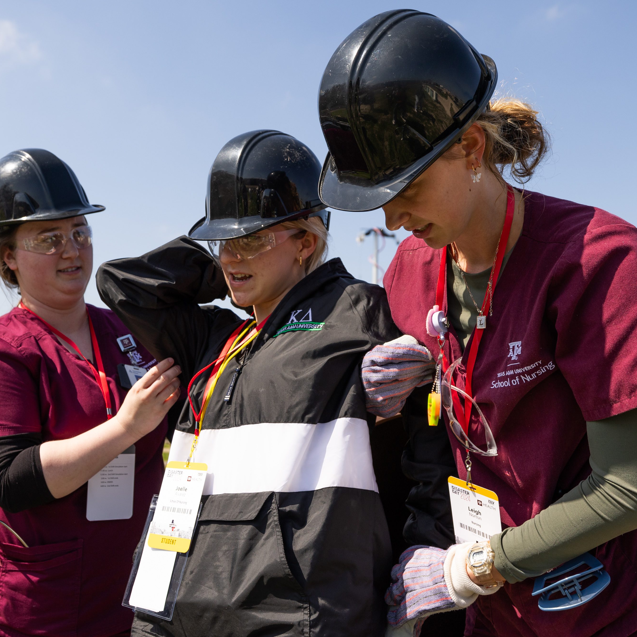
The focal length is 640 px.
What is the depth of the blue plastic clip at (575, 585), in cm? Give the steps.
Endpoints: (538, 607), (607, 572)
Actual size ≈ 17.2 cm
Size in the image = √((607 − 538)² + (607 − 572)²) = 77 px
Depth = focal length × actual size / size in the image = 640 × 17.2 / 77 = 143.0 cm
